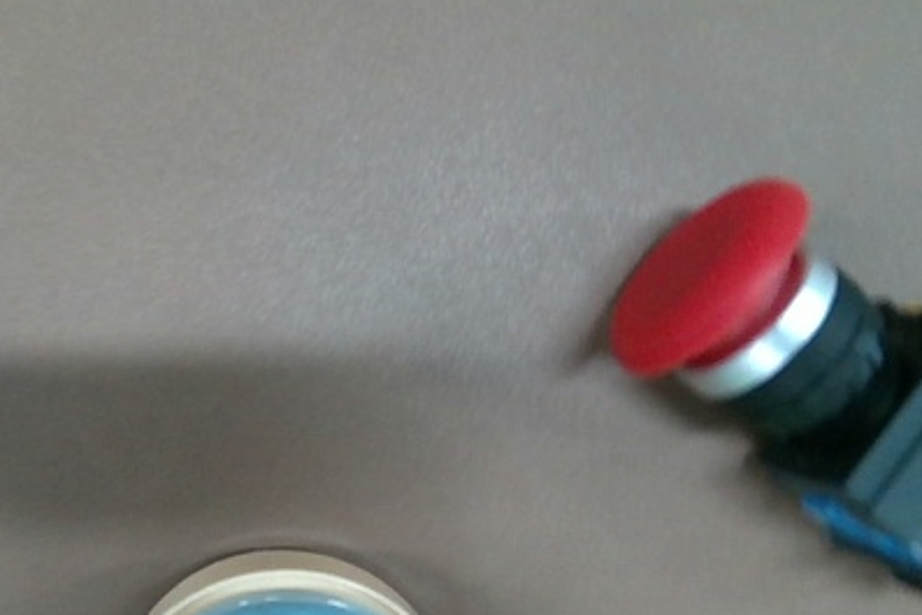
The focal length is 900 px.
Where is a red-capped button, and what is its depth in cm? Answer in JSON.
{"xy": [721, 277], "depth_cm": 13.5}
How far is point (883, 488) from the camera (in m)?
0.138
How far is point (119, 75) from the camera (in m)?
0.158
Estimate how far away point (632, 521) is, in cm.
16.5
